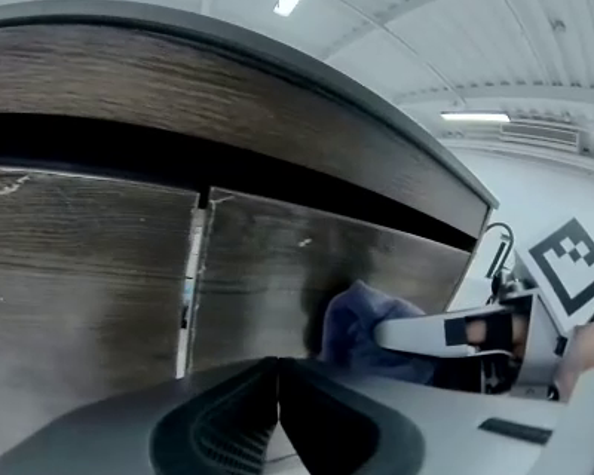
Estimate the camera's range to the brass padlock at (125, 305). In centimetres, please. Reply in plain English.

This image doesn't seem to have a brass padlock in it.

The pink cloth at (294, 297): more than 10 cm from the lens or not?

There isn't a pink cloth in this view.

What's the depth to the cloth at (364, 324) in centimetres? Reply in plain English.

Looks like 18.2 cm.

